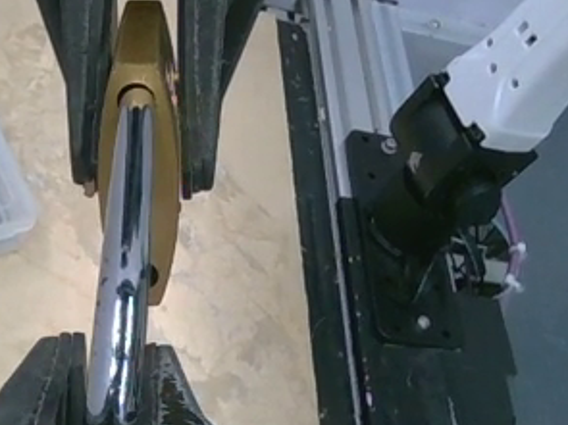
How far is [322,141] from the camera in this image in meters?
0.73

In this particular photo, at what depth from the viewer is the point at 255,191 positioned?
0.66 meters

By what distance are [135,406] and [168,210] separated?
69mm

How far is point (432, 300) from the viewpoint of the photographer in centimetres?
64.8

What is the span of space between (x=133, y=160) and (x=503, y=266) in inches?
22.73

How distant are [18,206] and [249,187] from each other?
0.654 feet

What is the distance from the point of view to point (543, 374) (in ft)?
2.15

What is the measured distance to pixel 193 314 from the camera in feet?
1.88

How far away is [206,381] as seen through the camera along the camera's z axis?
1.784ft

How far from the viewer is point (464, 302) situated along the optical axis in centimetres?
66.7

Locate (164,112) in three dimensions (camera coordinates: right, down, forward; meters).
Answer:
(-0.025, -0.020, 0.166)

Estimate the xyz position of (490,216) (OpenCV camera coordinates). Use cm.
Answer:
(13.9, 0.3, 60.3)

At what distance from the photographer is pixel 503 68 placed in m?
0.53

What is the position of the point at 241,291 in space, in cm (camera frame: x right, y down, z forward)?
(-3.3, 5.7, 60.1)

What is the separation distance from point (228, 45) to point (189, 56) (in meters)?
0.01

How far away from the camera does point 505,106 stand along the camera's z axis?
0.53m
